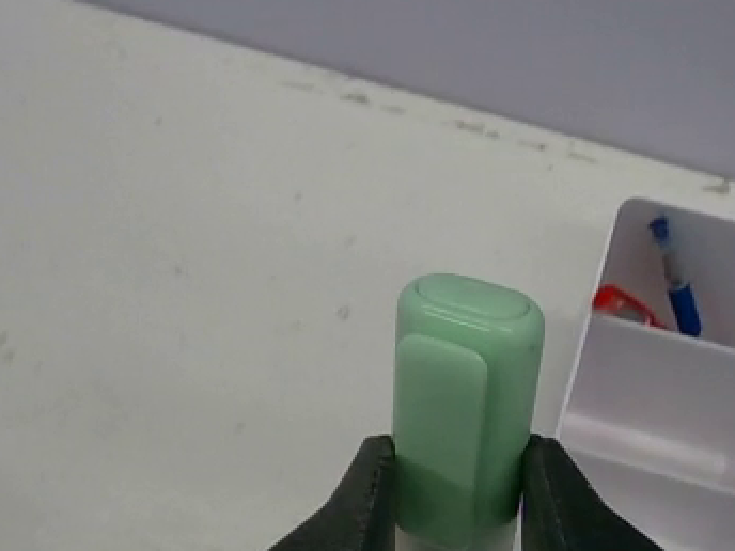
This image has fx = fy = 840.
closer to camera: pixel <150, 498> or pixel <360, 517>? pixel <360, 517>
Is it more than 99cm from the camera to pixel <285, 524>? No.
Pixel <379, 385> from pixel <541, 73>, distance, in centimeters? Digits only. 20.3
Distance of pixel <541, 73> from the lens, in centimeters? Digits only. 48.7
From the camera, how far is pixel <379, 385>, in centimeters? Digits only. 44.6
